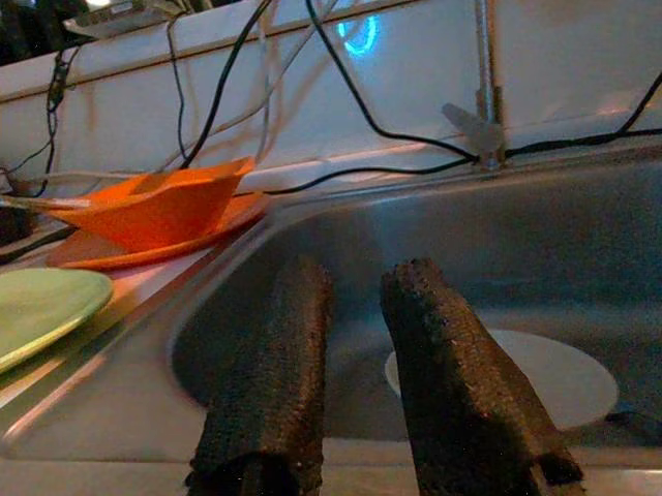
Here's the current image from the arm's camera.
Along the camera's viewing axis, the spot at pixel 423,339 is 74 mm out.
The real-world distance between the spot at pixel 283,288 and the spot at pixel 634,32 is approximately 534 mm.
In the real scene, the spot at pixel 551,158 and the spot at pixel 459,368 are separated by 461 mm, point to point.
The spot at pixel 634,32 lies at roughly 434 mm from the camera.
Along the camera's viewing axis, the spot at pixel 152,266 is 348 mm out.
The distance from the camera to the spot at pixel 551,158 is 451 mm.
Relative to the camera, the spot at pixel 459,368 sits at a depth of 64 mm.
In this image, the depth of the spot at pixel 283,288 is roughly 84 mm.
